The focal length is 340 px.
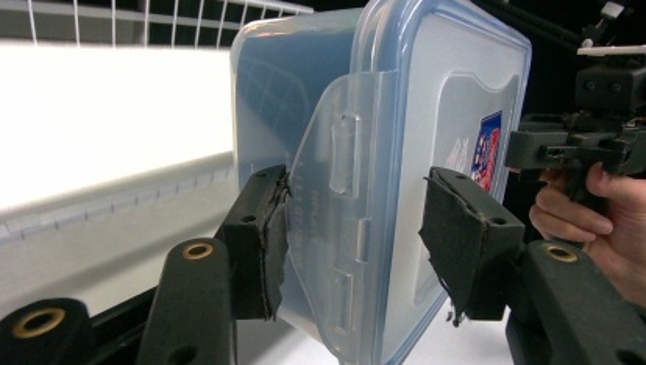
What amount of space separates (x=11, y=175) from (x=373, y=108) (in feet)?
1.273

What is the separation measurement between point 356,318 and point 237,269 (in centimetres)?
5.2

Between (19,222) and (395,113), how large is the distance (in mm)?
394

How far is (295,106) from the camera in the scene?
11.2 cm

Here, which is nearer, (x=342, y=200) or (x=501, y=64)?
(x=342, y=200)

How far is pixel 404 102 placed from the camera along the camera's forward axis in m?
0.089

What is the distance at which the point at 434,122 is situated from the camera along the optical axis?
130 mm

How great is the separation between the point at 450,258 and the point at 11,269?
1.195 ft

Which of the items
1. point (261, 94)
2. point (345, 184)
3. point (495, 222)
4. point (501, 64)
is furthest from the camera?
point (501, 64)

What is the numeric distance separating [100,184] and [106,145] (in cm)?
4.5

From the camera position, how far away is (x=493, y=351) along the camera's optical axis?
1.344 ft

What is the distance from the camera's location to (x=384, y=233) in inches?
3.73

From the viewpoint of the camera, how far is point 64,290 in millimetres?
292

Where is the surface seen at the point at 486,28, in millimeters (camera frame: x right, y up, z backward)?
(80, 75, -164)

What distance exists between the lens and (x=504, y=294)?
0.249 feet

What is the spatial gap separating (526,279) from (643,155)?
240mm

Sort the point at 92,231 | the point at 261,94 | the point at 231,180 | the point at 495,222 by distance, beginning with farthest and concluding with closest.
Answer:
1. the point at 231,180
2. the point at 92,231
3. the point at 261,94
4. the point at 495,222

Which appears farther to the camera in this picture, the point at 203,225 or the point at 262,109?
the point at 203,225

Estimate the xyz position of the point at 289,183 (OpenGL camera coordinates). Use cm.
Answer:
(-1.1, 0.0, -11.5)

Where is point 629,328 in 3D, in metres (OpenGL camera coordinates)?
(0.045, -0.022, -0.049)

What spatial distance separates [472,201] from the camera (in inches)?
3.27

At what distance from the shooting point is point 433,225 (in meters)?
0.098

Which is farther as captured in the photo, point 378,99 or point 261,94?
point 261,94
